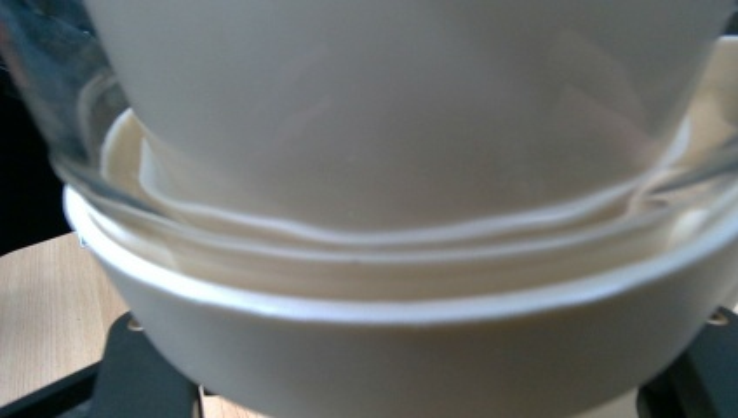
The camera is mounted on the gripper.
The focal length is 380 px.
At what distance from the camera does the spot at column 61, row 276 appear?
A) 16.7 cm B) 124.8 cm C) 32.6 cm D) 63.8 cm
C) 32.6 cm
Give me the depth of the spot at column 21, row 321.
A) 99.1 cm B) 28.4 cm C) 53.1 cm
B) 28.4 cm
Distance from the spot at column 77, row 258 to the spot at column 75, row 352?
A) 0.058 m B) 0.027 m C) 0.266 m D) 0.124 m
D) 0.124 m
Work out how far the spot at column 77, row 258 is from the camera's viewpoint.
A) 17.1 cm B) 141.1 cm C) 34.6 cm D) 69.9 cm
C) 34.6 cm
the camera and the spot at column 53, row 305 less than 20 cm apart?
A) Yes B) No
B) No
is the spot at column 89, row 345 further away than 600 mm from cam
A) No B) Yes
A) No
